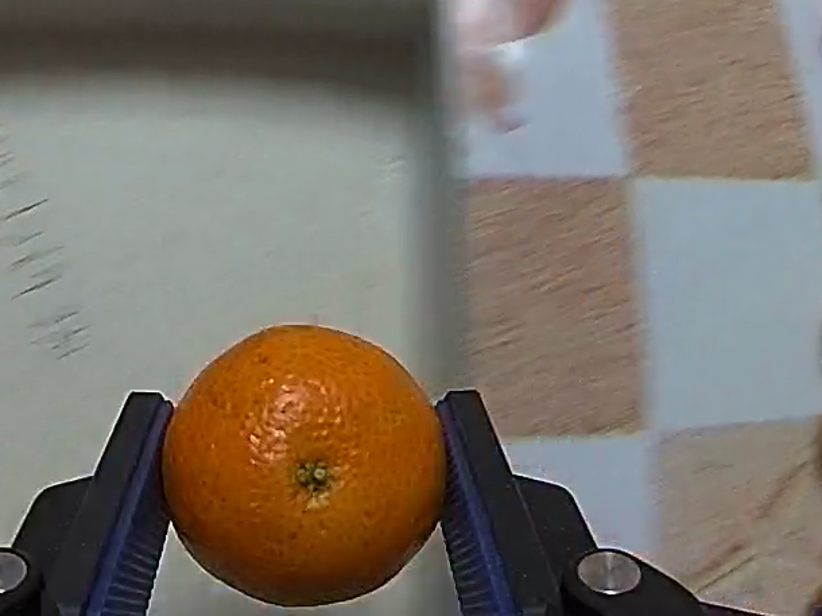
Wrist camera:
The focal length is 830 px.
**Could you tell me whether the orange seen at 299,449 would fit into a gap 3 inches wide?**
yes

**What distance separates the orange seen at 299,449 from the camera, in inches? Just the number.**
3.7

